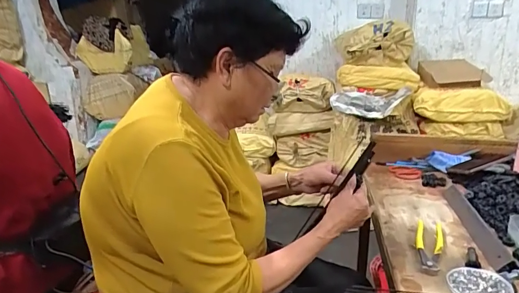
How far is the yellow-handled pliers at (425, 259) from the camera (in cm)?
75.0
